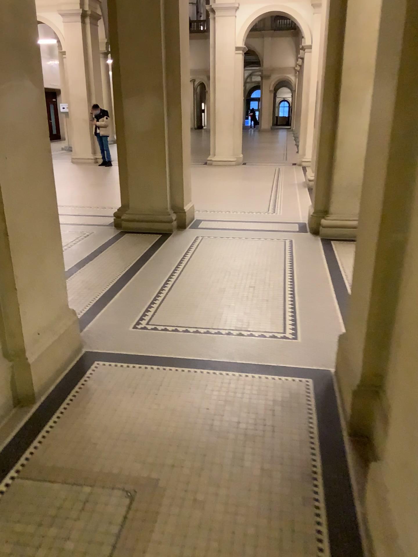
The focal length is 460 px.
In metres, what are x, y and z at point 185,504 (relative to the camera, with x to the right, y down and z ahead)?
(-0.09, 0.94, 1.86)

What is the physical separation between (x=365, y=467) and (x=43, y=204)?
6.78 ft

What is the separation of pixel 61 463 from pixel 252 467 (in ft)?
2.85

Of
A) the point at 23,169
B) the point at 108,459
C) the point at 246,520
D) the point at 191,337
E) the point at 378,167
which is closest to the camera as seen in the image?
the point at 246,520

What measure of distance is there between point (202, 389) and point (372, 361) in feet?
3.22

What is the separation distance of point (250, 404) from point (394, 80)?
170 cm

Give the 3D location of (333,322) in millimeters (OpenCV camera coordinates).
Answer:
(941, 374, 3479)

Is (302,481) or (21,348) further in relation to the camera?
(21,348)

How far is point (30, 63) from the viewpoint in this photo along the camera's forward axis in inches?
91.2

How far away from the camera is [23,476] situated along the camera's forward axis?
2025 millimetres

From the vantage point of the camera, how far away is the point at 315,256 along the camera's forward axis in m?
4.98

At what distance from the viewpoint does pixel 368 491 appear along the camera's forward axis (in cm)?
177

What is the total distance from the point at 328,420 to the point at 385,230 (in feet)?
3.37

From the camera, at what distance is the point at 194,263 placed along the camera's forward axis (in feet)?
15.7

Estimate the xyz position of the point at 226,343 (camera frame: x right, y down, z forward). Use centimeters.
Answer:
(13, 49, 318)

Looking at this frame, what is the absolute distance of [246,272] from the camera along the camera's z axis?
453 cm

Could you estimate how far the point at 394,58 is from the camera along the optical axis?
5.84 feet

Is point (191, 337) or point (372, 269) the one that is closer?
point (372, 269)

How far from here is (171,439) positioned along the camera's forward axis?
224cm

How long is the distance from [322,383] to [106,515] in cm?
142

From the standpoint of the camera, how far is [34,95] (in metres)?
2.34

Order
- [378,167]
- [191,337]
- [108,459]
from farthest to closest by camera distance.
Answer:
[191,337] > [108,459] > [378,167]

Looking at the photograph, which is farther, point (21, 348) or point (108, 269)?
point (108, 269)
